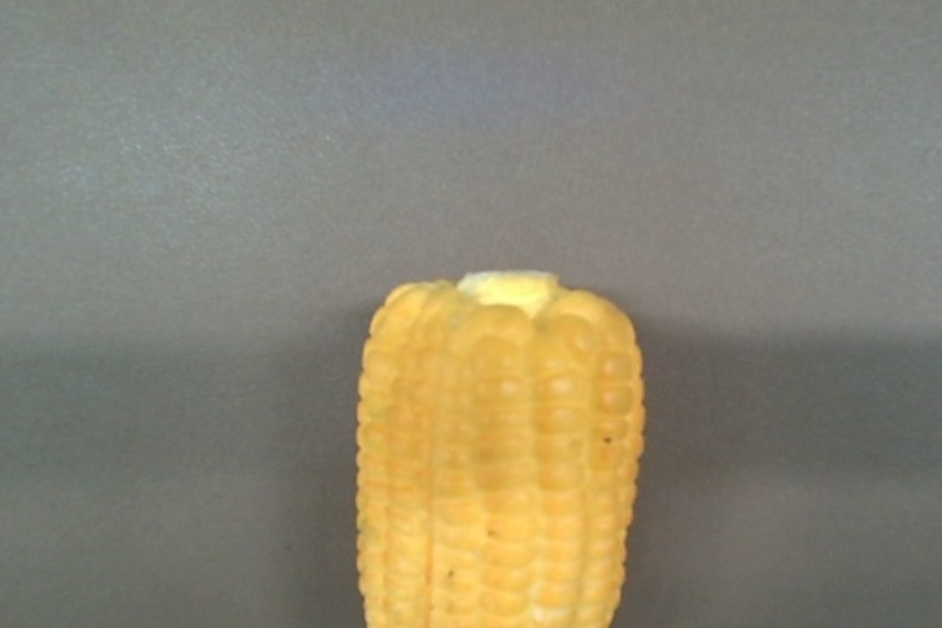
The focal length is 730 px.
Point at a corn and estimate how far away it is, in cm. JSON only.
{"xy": [501, 393], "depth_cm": 11.0}
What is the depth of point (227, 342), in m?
0.154
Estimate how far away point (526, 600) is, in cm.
11.7
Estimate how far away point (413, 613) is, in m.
0.119
